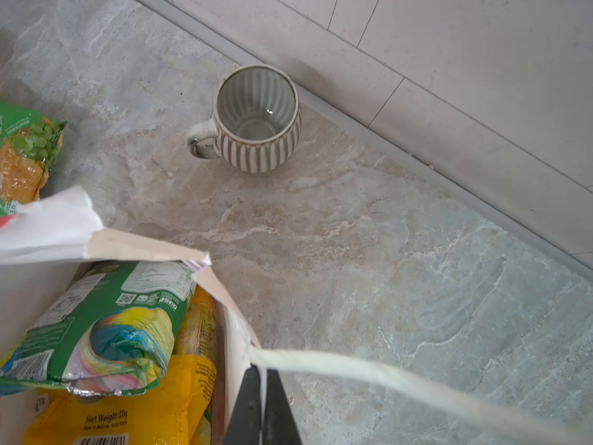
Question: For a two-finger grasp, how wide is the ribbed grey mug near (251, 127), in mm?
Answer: I'd estimate 97 millimetres.

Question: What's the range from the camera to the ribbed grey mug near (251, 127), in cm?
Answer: Roughly 32.8 centimetres from the viewpoint.

